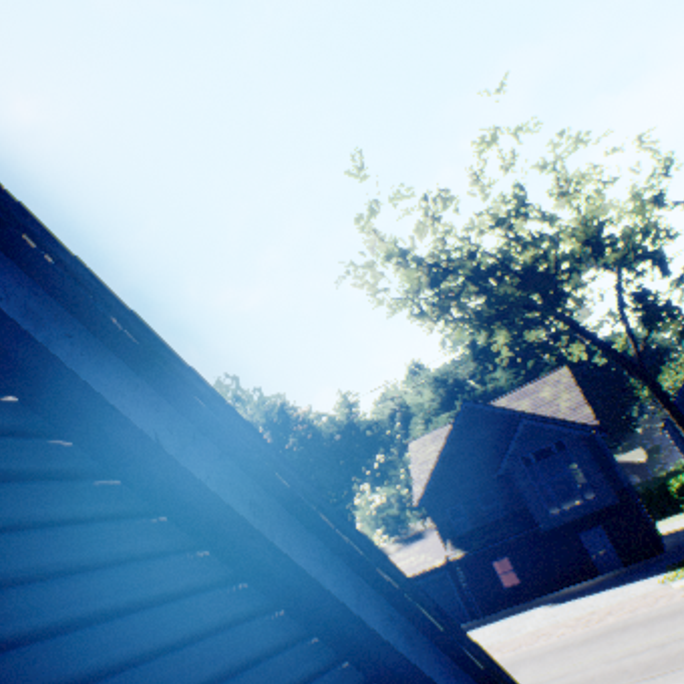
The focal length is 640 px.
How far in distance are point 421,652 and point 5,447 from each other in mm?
1964

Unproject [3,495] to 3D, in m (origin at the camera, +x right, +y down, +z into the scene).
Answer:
(-1.04, 0.47, 1.82)

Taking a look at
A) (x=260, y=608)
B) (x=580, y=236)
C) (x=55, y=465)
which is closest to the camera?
(x=55, y=465)

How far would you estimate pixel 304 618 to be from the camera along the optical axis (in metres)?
2.85

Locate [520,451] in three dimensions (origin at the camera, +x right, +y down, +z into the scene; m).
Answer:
(9.45, 6.10, 37.03)

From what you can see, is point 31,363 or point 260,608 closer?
point 31,363

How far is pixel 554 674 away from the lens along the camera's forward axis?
19.0 metres

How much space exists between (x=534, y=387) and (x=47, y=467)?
42.8 meters

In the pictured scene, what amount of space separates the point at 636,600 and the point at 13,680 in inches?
1077

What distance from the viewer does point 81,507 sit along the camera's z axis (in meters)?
2.07

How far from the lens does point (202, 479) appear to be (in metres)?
2.06

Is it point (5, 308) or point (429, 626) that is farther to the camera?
point (429, 626)

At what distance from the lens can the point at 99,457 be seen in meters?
2.24

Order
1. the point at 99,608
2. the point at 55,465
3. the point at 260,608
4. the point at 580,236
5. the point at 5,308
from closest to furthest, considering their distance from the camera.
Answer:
the point at 5,308 → the point at 99,608 → the point at 55,465 → the point at 260,608 → the point at 580,236

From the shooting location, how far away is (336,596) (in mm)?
2442

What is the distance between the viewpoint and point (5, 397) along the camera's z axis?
2020mm

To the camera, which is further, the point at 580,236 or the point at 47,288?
the point at 580,236

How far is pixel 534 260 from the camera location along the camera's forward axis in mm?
27810

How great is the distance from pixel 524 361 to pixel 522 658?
5595 centimetres

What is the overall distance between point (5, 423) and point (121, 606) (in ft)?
2.34

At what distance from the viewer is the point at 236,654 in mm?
2388

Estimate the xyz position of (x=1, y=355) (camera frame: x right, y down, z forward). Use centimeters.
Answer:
(-112, 4, 196)

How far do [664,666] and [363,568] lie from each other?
16.5 meters
